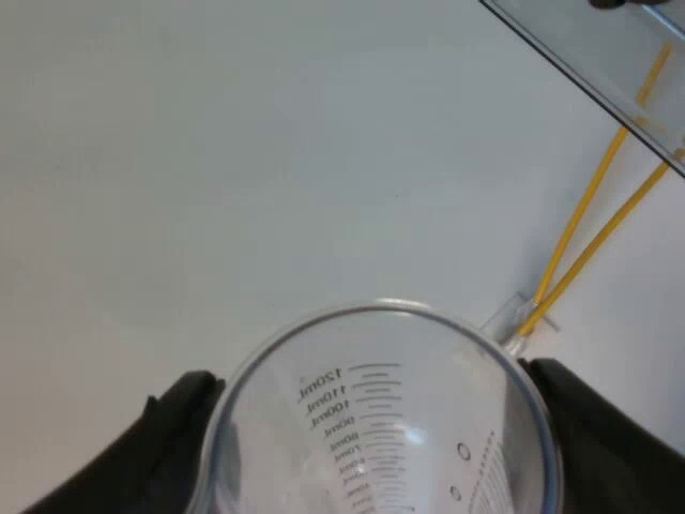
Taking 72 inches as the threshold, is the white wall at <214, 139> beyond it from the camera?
no
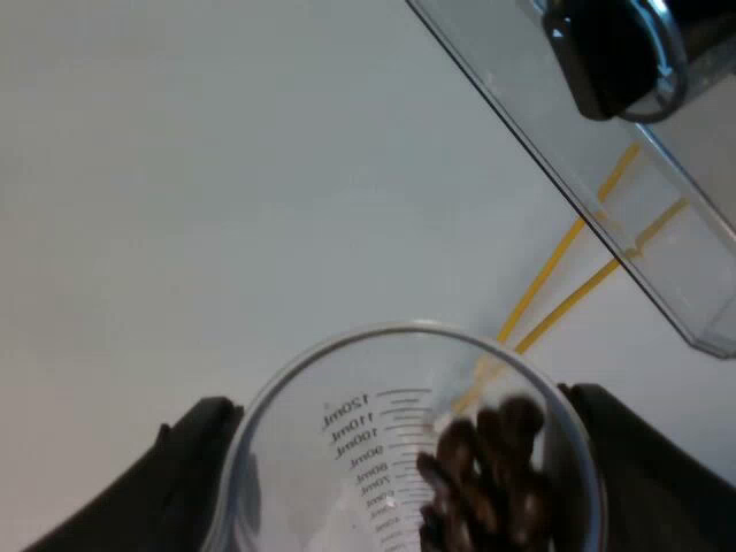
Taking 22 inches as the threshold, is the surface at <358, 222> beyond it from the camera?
yes
